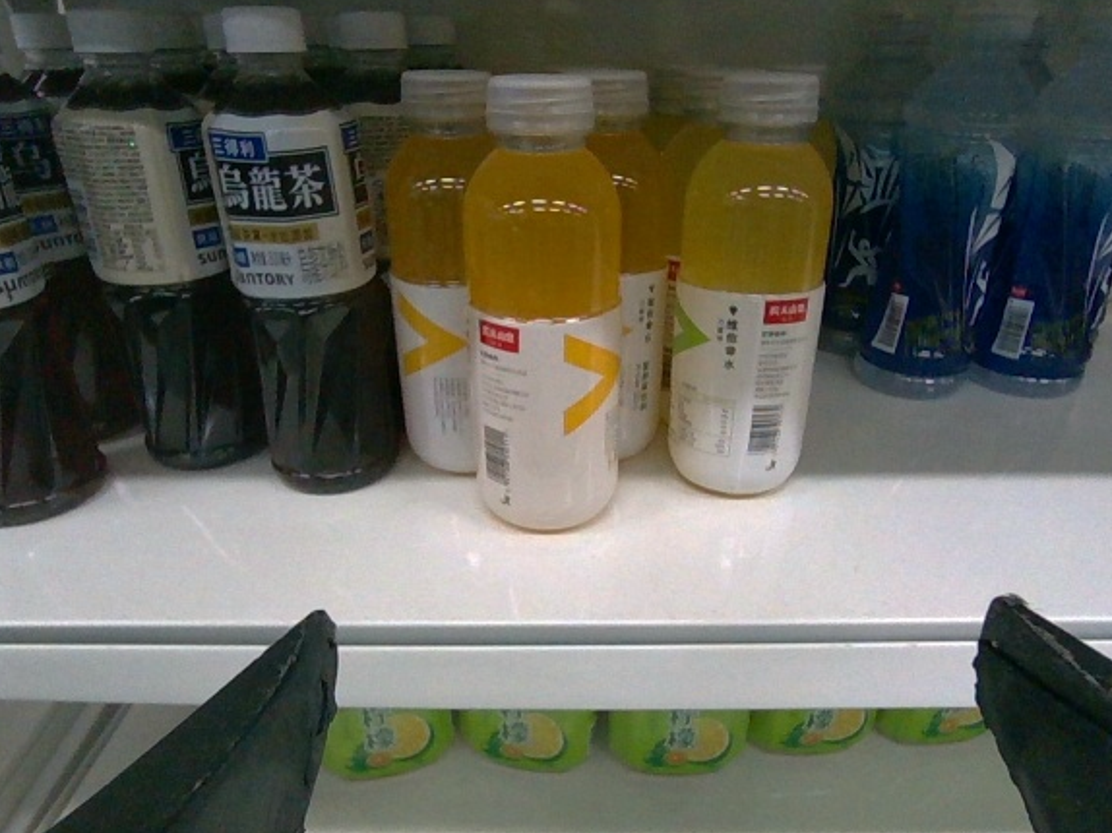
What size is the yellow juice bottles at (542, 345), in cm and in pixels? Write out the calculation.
Actual size ≈ 18.2 cm
Opposite edges: (542, 74), (542, 531)
Apparent size = 531 - 74 = 457 px
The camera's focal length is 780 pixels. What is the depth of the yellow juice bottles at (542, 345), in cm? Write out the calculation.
Distance from the camera = focal length · actual size / apparent size = 780 · 18.2 / 457 = 31.1 cm
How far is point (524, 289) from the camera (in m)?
0.29
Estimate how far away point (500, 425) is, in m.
0.32
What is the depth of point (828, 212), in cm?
32.3
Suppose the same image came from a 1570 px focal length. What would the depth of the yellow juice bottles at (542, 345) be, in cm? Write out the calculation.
Distance from the camera = focal length · actual size / apparent size = 1570 · 18.2 / 457 = 62.5 cm
